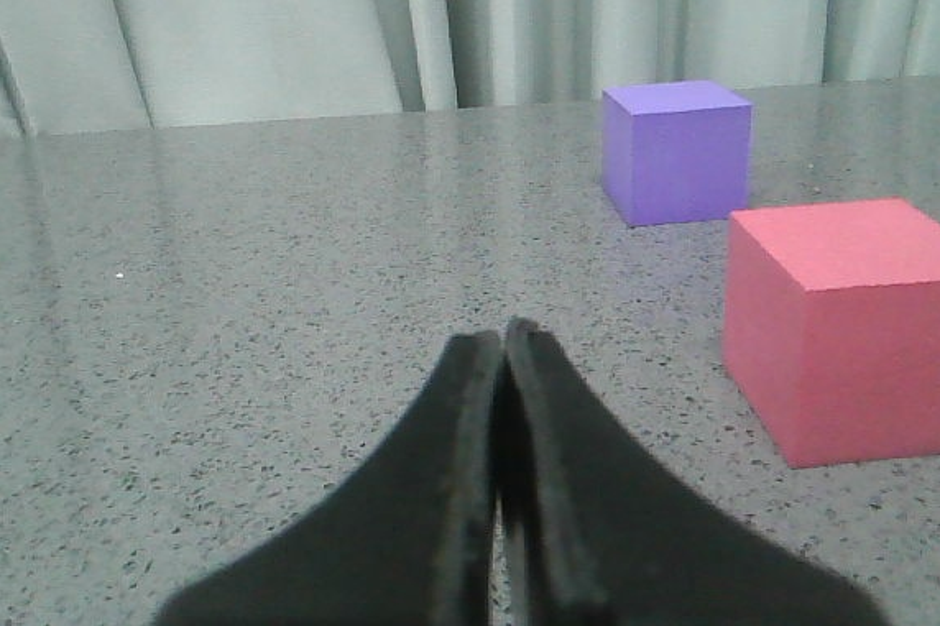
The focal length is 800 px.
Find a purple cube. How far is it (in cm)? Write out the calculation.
Position in the image: (679, 151)
Edge pixels: (602, 153), (750, 153)
Size in the image = 750 - 602 = 148 px
Physical size: about 8.1 cm
Distance = focal length * physical size / size in the image = 800 * 8.1 / 148 = 43.8 cm
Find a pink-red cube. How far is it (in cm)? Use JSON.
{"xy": [863, 327], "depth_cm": 22.3}
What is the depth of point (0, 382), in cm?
30.5
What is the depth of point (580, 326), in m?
0.321
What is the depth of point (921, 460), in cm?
23.8
